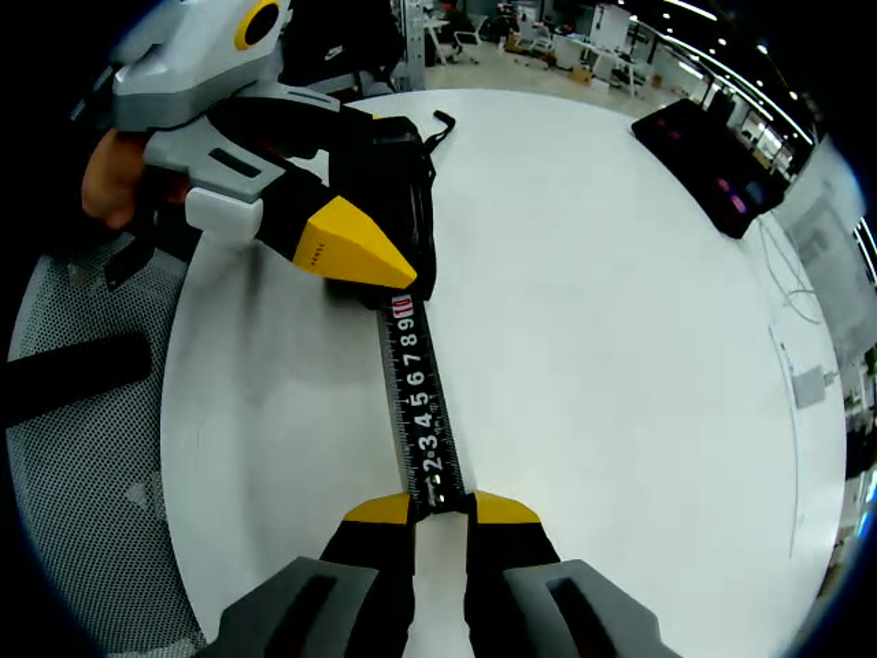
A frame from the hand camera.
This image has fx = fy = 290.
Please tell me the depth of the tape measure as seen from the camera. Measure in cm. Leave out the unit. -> 11.8
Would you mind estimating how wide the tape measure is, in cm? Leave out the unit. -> 2.3
